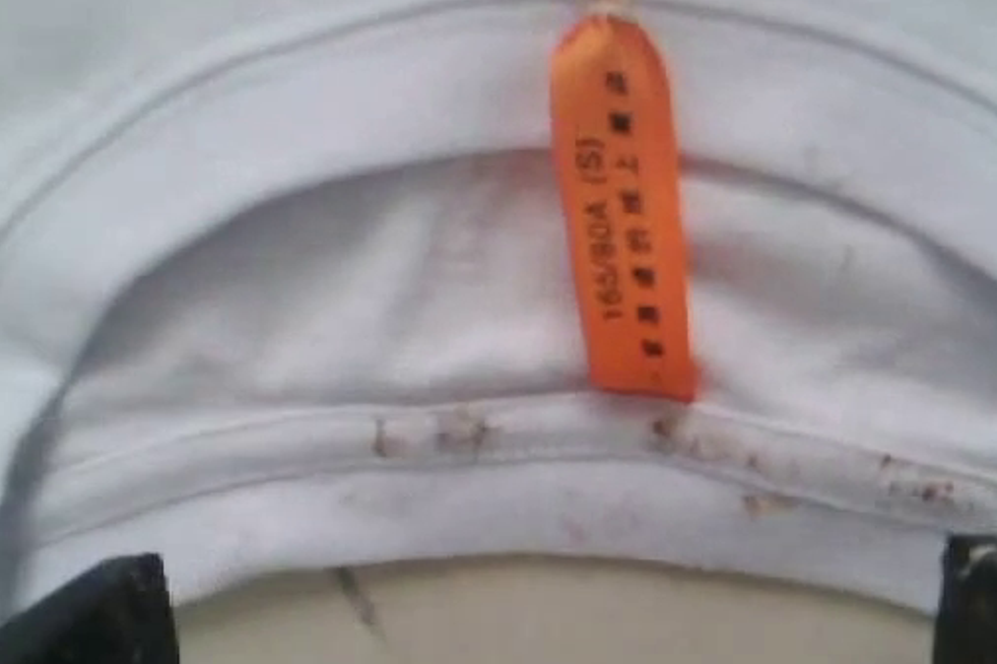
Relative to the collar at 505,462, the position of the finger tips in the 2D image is lower.
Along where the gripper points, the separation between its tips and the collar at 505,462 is 0.026 m.
